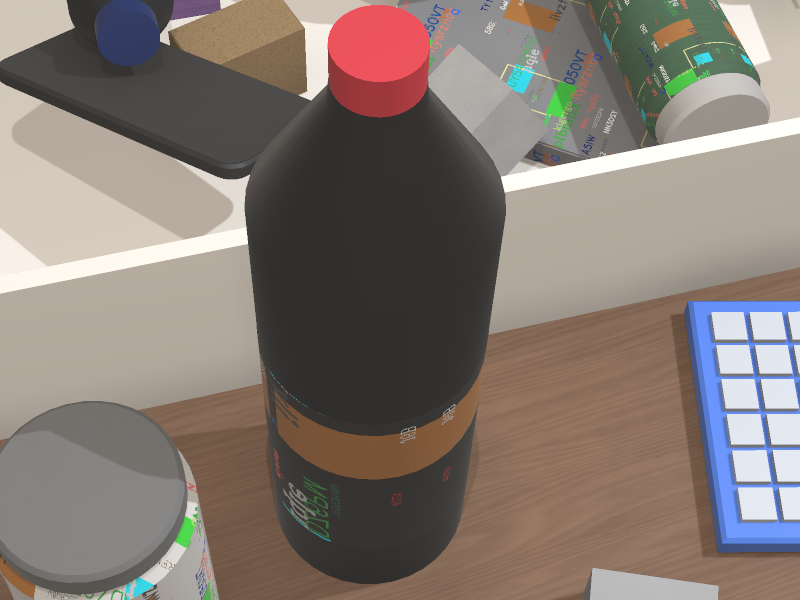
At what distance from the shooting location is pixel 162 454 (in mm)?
551

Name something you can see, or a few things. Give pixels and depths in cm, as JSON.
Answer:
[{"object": "phone", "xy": [159, 101], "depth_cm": 71.9}, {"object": "jar", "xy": [100, 510], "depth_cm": 53.8}]

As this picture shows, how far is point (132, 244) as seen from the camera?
2.526 feet

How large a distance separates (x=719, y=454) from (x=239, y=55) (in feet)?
1.026

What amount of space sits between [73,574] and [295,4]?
0.432 metres

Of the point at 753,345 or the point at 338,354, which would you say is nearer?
the point at 338,354

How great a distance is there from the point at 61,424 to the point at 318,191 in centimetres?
15.6

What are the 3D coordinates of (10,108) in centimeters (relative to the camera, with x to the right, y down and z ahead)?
(-21.1, -10.4, 81.5)

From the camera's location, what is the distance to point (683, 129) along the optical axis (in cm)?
73.9

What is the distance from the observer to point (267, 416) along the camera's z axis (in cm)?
60.7

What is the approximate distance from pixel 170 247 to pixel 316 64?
9.50 inches

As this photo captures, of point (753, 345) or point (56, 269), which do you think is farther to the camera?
point (753, 345)

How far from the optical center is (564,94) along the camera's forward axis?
2.657 ft

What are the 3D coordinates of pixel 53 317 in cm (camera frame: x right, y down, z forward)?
(-14.7, 0.7, 63.8)

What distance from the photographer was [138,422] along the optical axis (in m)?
0.557

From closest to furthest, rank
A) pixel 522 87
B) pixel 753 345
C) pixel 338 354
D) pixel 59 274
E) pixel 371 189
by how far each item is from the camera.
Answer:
1. pixel 371 189
2. pixel 338 354
3. pixel 59 274
4. pixel 753 345
5. pixel 522 87

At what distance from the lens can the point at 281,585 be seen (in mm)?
677

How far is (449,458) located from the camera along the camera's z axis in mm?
600
